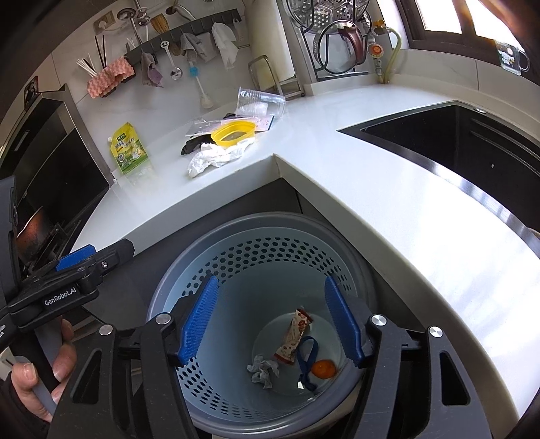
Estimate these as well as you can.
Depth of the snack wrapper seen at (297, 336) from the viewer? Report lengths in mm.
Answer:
Somewhere near 372 mm.
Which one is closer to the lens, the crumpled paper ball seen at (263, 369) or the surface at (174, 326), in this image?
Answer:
The surface at (174, 326) is closer to the camera.
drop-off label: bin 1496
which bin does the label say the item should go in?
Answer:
the label says it should go in bin 1496.
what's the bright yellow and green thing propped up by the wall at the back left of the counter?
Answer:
it looks like a small yellow pouch.
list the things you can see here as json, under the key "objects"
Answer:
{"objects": ["round grey perforated tub", "brown wrapper-like item", "dark blue loop", "small orange item", "crumpled grey item", "white countertop", "black sink", "yellow pouch", "yellow ring", "crumpled white item", "clear plastic container", "hanging utensils", "hanging cloths", "window", "hand"]}
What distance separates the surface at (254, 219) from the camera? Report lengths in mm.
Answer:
Maybe 278 mm.
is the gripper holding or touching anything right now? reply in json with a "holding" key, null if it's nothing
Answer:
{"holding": null}
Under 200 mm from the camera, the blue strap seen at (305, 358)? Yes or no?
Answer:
No.
